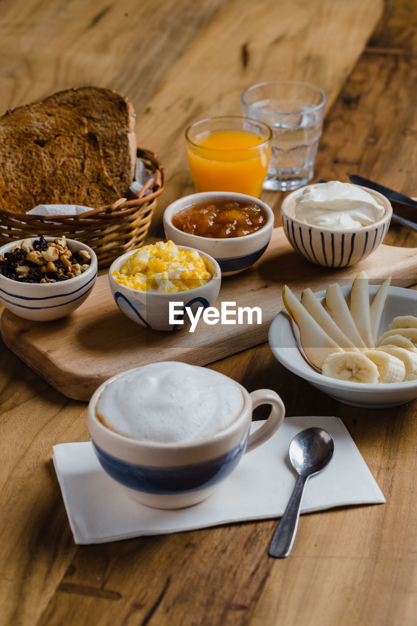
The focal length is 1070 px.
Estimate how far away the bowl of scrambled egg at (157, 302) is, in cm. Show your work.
Edges: (109, 284), (220, 284)
Actual size ≈ 8.4 cm
Apparent size = 220 - 109 = 111 px
Distance = focal length · actual size / apparent size = 1070 · 8.4 / 111 = 81.0 cm
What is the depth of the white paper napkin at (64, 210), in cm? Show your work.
Edges: (29, 210), (91, 210)
Actual size ≈ 5.2 cm
Apparent size = 91 - 29 = 62 px
Distance = focal length · actual size / apparent size = 1070 · 5.2 / 62 = 89.7 cm
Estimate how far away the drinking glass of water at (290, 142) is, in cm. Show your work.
Edges: (283, 80), (283, 191)
Actual size ≈ 10.9 cm
Apparent size = 191 - 80 = 111 px
Distance = focal length · actual size / apparent size = 1070 · 10.9 / 111 = 105.1 cm
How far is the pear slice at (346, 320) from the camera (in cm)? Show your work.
Edges: (330, 284), (358, 348)
Actual size ≈ 5.1 cm
Apparent size = √((358 - 330)² + (348 - 284)²) = 70 px
Distance = focal length · actual size / apparent size = 1070 · 5.1 / 70 = 78.0 cm
